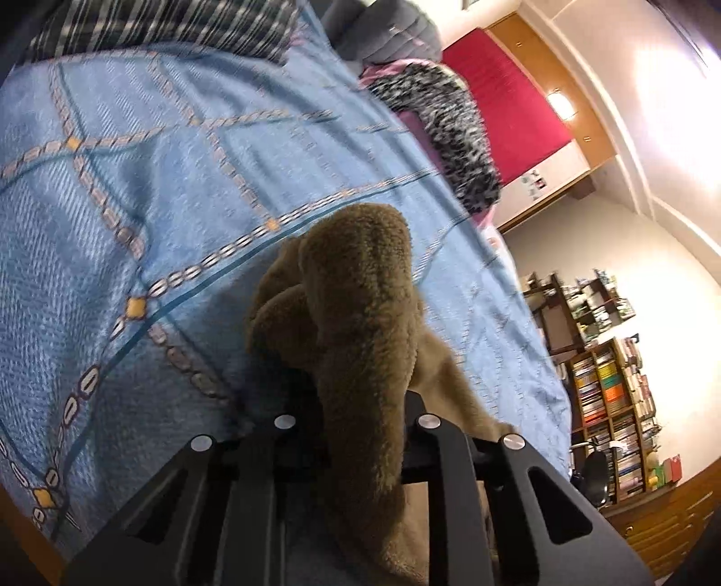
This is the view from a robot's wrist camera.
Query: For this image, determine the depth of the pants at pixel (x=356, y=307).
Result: 3 inches.
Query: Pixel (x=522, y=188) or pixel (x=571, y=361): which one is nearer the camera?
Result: Pixel (x=571, y=361).
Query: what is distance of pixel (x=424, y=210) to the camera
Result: 20 inches.
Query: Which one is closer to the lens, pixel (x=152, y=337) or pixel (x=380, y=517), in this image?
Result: Pixel (x=380, y=517).
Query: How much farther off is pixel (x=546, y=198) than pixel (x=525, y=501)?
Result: 123 inches.
